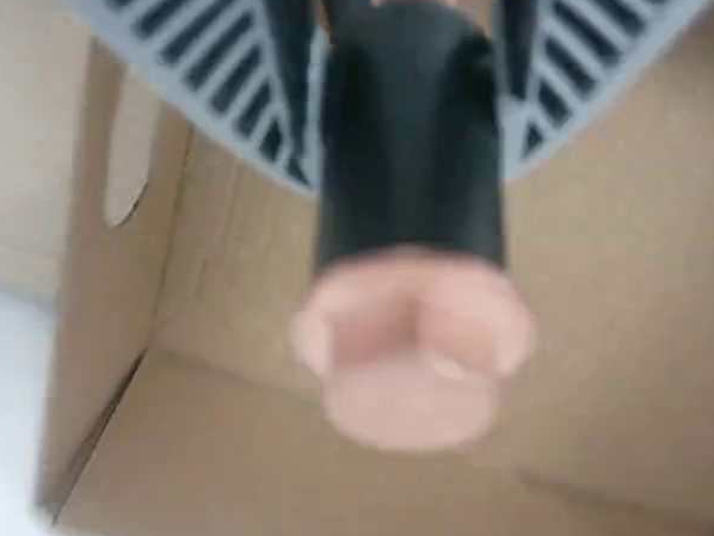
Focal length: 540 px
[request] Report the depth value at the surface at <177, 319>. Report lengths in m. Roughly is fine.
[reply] It's about 0.27 m away.
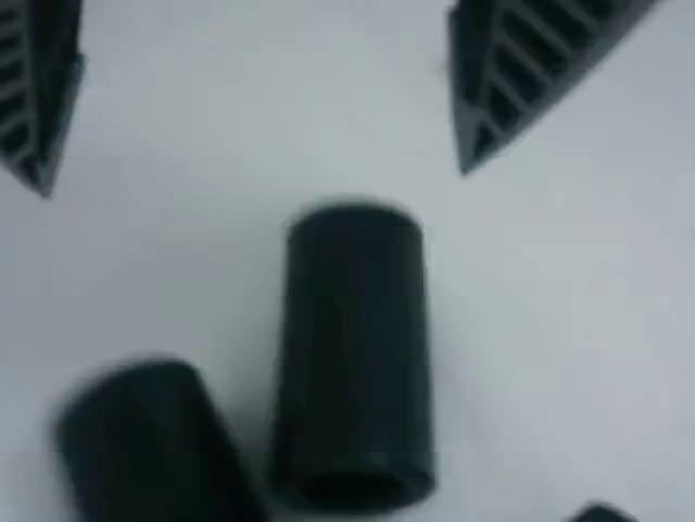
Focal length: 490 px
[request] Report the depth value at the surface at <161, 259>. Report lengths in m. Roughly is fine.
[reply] It's about 0.15 m away.
